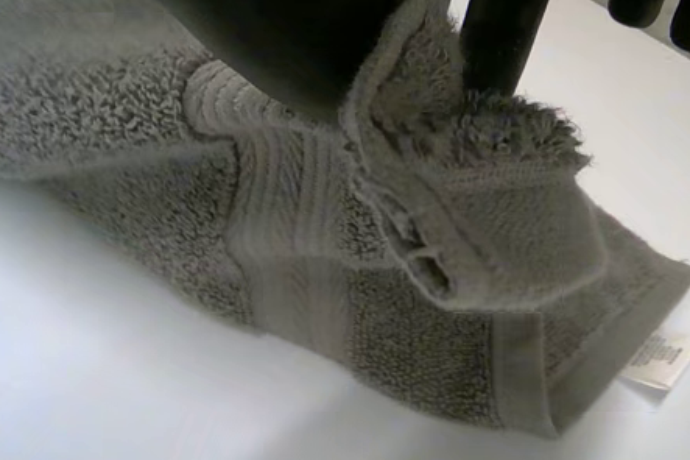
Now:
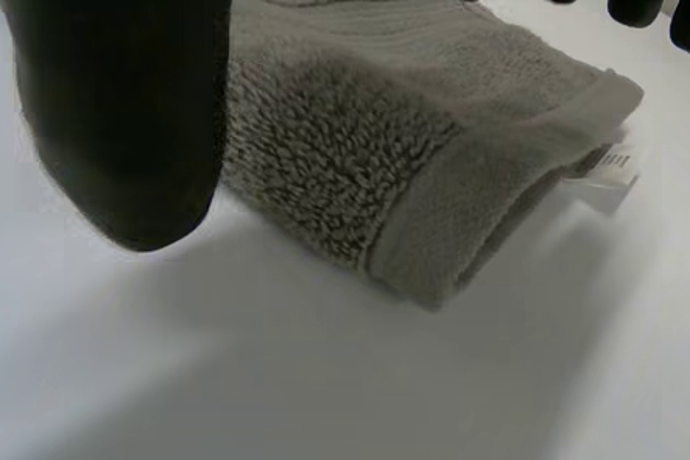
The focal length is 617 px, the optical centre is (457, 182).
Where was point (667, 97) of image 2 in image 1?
[689, 142]
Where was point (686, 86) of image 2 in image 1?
out of view
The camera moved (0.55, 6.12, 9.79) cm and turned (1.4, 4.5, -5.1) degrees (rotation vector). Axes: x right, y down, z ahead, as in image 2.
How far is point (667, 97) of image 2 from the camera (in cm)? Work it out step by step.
Same point in image 1: (689, 142)
Lens distortion: small
Without the rotation = (689, 142) rotated by (-1.4, -4.5, 5.1) degrees = (637, 176)
Disparity in y = 176 - 97 = 79 px
Pixels from centre = 176 - 182 = -6 px
Depth = (focal length · move down - pixels from centre · move ahead) / disparity = (617 · 6.12 - (-6) · 9.79) / 79 = (3776.04 - (-58.74)) / 79 = 3834.78 / 79 = 48.5 cm
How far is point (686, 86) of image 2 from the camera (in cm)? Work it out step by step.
Same point in image 1: out of view, so can't triangulate
Depth by eye ≈ 50.6 cm
